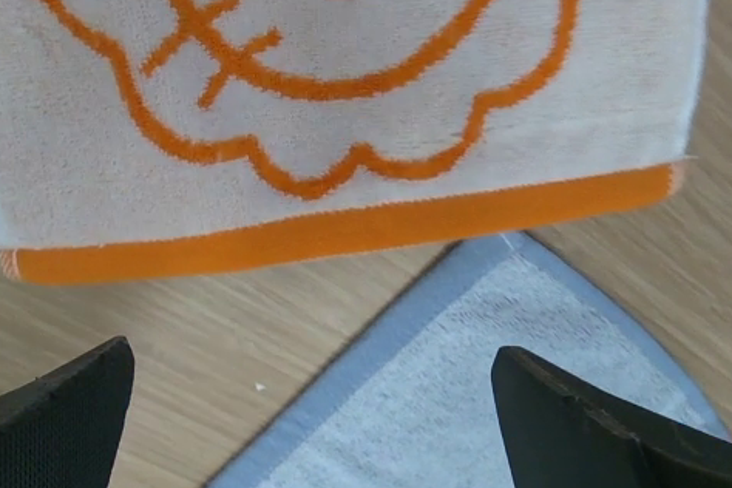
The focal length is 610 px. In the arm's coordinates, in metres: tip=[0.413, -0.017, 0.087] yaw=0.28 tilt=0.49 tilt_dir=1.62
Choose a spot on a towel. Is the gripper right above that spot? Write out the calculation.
Towel: at (193, 90)
Going straight down, the gripper lands at: (299, 260)
Gap right in the picture ≈ -0.031 m
Gap up in the picture ≈ 0.057 m
Picture right, in the arm's axes = (cos(yaw), sin(yaw)) = (cos(0.28), sin(0.28)) = (0.961, 0.276)
Picture up, in the arm's axes = (-sin(yaw), cos(yaw)) = (-0.276, 0.961)
Move = gap right × picture right + gap up × picture up = -0.031 × (0.961, 0.276) + 0.057 × (-0.276, 0.961) = (-0.046, 0.046) m
New position = tip + move = (0.413, -0.017) + (-0.046, 0.046) = (0.367, 0.029) m
Distance to move = √((-0.046)² + 0.046²) = 0.065 m
Lined up (within 0.02 m)? 0.065 ≥ 0.02, so no
